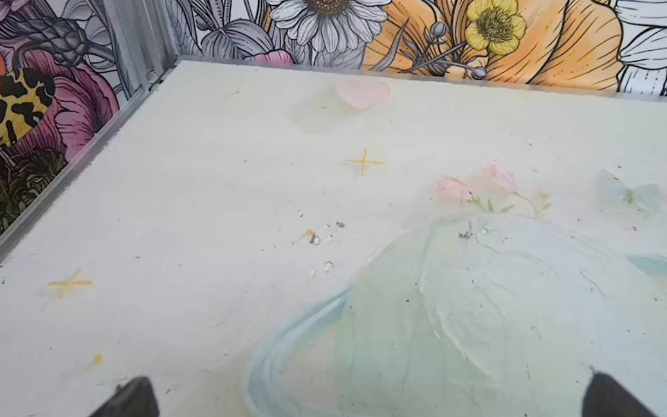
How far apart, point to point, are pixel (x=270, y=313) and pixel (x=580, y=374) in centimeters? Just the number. 16
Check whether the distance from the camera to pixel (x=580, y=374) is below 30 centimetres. Yes
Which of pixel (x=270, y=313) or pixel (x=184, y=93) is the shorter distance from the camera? pixel (x=270, y=313)
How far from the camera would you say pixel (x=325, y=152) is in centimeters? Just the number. 35
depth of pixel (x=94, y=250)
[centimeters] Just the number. 29
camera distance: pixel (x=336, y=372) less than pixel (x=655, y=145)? Yes
